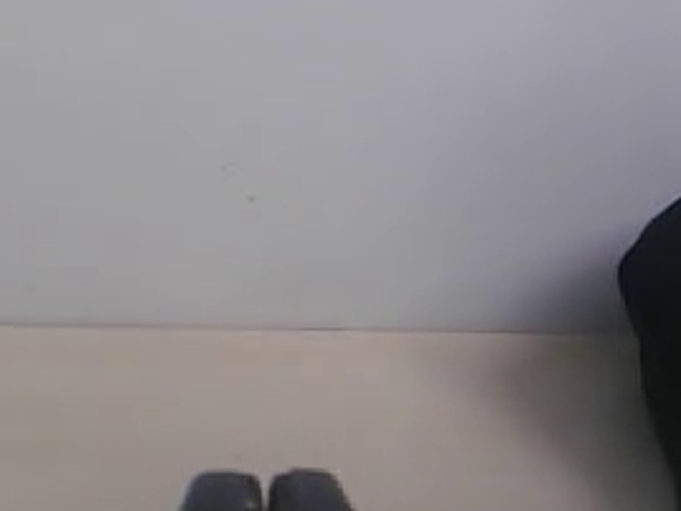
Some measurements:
A string stretched from the surface at (293, 138) to the surface at (57, 263) would measure 0.148 metres.
Along the camera's viewing axis, the surface at (24, 402) is 0.611 metres out.
The z-distance from the camera to the surface at (57, 263) is 0.686 metres.
The distance from the camera to the surface at (59, 502) comes out to 0.537 metres.
The surface at (651, 59) appears at a camera distance of 0.687 metres.
